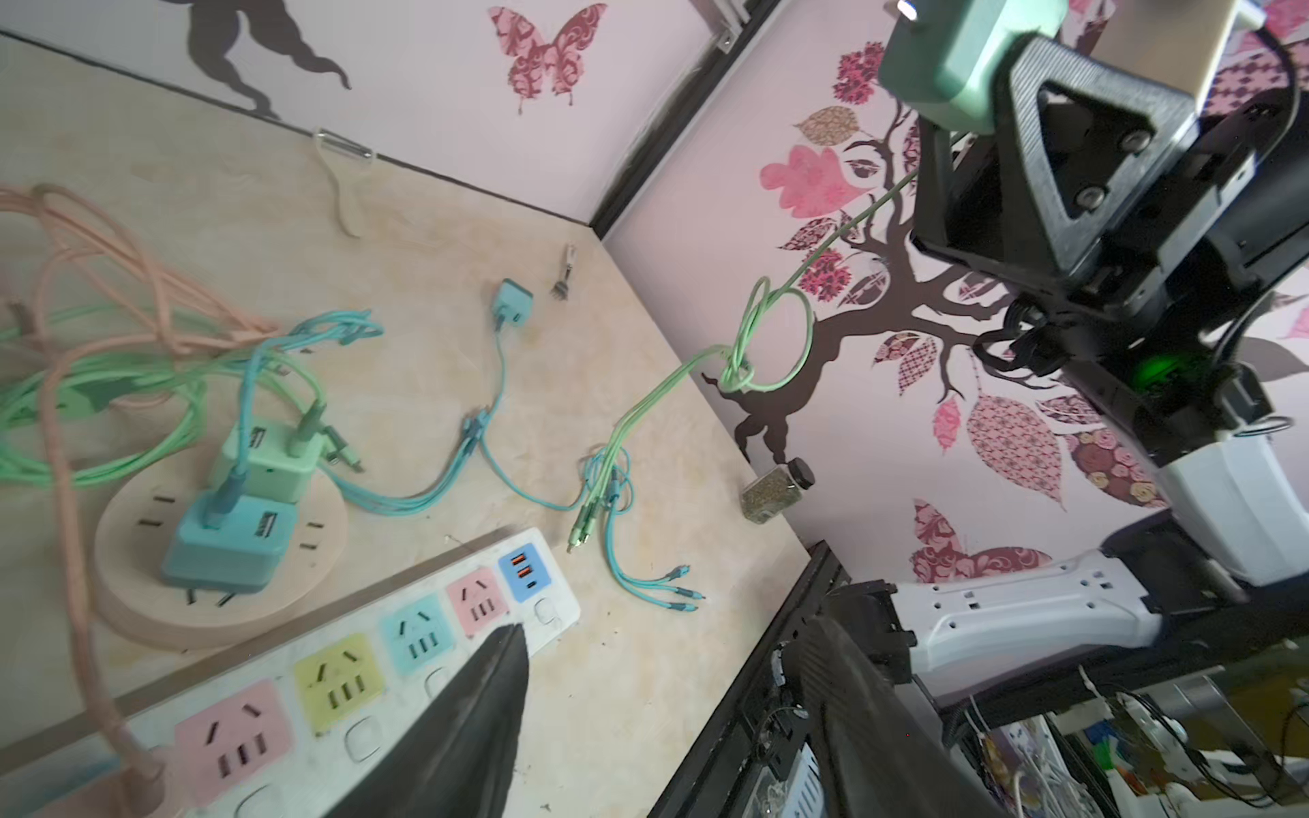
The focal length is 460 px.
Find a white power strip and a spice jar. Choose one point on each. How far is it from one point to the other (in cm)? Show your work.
White power strip: pixel (279, 734), depth ≈ 21.4 cm
Spice jar: pixel (774, 492), depth ≈ 65.1 cm
Gap in the image plane ≈ 34.0 cm
Depth gap = 65.1 - 21.4 = 43.7 cm
Straight-line distance = sqrt(gap in the image plane^2 + depth gap^2) = sqrt(34.0^2 + 43.7^2) = 55.4 cm
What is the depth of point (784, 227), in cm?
79.7
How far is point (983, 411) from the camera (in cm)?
66.4
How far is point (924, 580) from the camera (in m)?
0.720
